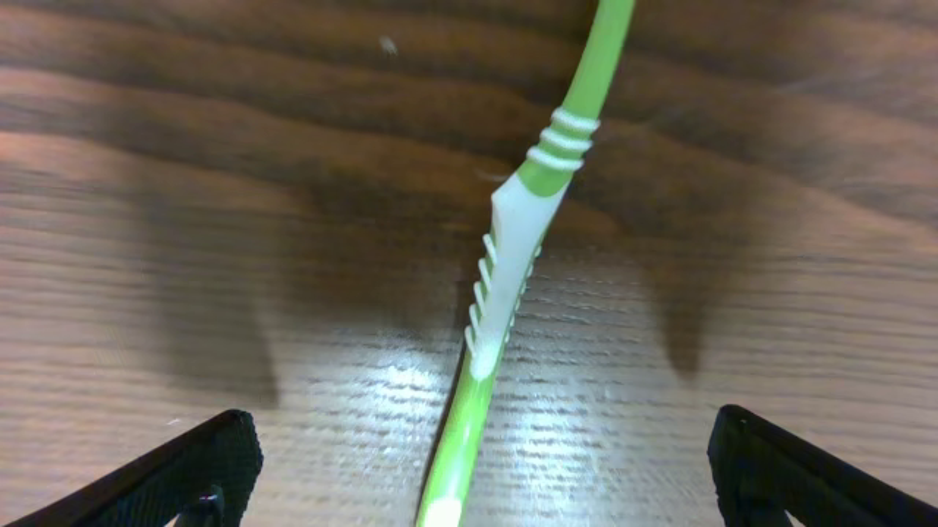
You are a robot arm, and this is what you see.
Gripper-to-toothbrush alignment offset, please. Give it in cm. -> The lateral and vertical move bringing the gripper in line with the toothbrush is 1 centimetre to the right and 5 centimetres up.
